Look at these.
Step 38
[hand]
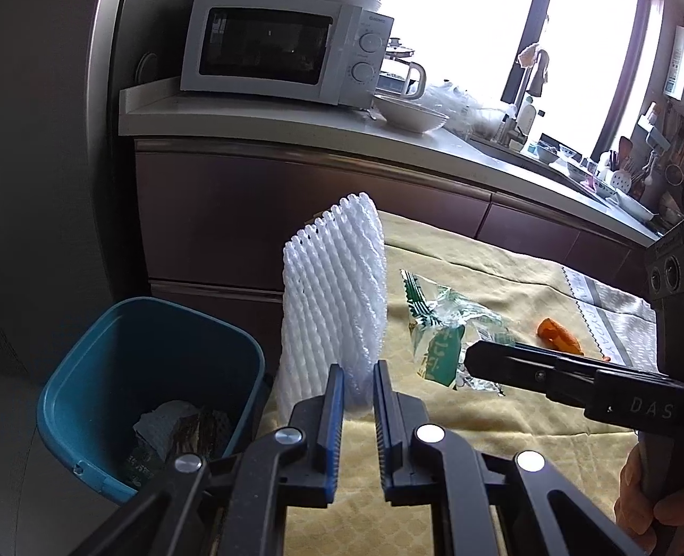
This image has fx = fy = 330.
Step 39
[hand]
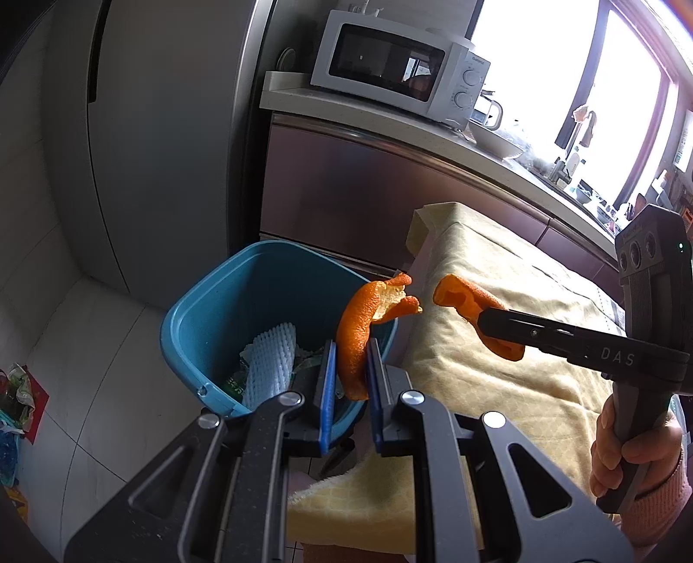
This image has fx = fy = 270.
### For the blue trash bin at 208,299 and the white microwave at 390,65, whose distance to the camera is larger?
the white microwave

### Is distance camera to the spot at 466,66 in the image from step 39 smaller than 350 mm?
no

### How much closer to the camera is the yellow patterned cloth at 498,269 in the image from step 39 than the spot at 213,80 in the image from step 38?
292 mm

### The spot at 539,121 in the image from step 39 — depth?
around 872 mm

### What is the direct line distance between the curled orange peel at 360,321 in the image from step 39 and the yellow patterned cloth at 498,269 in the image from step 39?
around 259 mm

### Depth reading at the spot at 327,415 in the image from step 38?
around 89 mm

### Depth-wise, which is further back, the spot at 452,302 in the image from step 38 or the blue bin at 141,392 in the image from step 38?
the blue bin at 141,392 in the image from step 38

